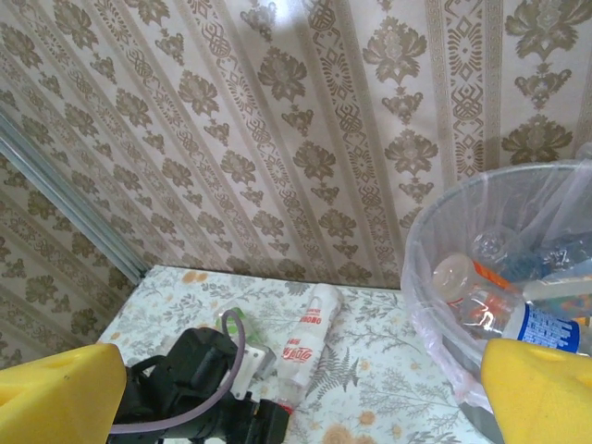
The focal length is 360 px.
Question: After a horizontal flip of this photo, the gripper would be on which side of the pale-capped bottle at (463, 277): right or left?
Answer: right

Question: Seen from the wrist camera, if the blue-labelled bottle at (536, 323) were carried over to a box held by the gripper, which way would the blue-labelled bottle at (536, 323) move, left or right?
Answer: left

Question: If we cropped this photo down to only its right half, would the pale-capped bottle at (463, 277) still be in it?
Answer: yes

